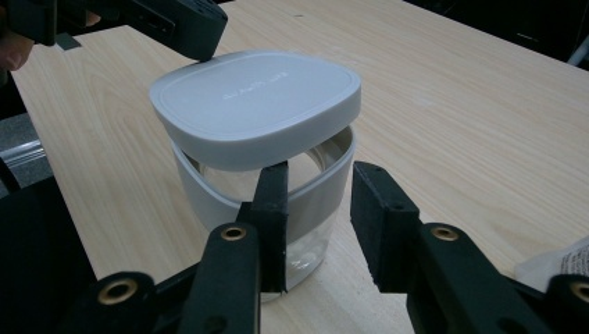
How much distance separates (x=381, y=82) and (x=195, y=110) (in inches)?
11.91

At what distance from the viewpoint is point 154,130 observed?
11.11 inches

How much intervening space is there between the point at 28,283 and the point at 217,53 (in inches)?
12.31

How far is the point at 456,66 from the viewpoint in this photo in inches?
15.76

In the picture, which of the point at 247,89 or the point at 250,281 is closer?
the point at 250,281

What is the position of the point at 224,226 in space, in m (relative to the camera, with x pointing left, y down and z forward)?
(0.016, 0.014, 0.071)

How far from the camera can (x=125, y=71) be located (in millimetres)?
347

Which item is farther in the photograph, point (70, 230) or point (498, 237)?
point (70, 230)

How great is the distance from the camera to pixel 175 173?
0.25 metres

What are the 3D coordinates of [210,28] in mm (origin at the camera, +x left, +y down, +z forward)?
(39, -65, 141)

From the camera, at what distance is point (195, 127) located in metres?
0.09

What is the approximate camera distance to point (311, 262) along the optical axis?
0.19 metres

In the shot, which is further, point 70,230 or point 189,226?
point 70,230

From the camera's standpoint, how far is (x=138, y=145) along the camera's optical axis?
26.8 cm

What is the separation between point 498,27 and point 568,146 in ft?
5.59

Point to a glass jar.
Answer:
(306, 209)

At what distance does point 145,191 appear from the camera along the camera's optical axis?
0.23 m

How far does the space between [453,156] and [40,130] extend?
0.38 metres
